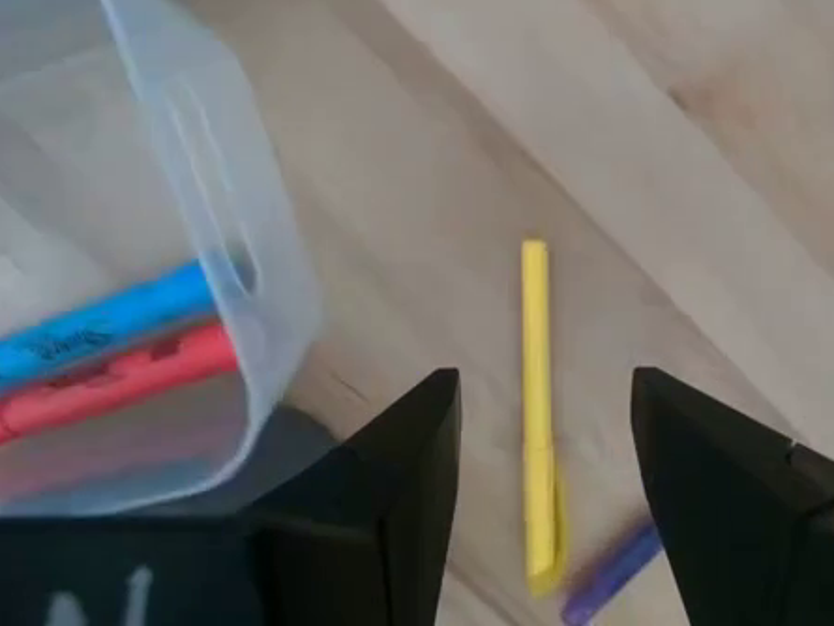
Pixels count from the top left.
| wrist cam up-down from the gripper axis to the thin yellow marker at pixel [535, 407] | 5.9 centimeters down |
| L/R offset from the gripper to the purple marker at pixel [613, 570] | 3.5 centimeters to the right |
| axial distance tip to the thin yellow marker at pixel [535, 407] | 9.7 centimeters |
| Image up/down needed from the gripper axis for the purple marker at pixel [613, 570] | down |
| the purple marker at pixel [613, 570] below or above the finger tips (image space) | below |
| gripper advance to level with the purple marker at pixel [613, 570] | 8.8 centimeters |
